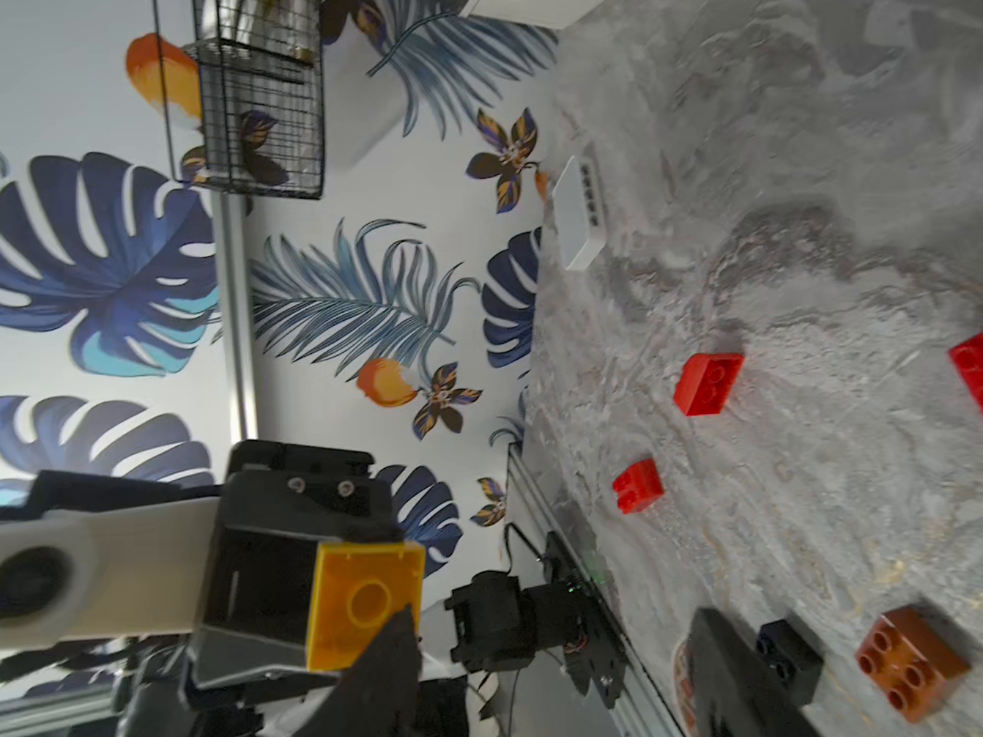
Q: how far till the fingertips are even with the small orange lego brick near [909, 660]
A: about 8 centimeters
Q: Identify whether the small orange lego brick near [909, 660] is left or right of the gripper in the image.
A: right
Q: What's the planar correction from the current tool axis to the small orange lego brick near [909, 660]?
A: right: 16 centimeters / down: 13 centimeters
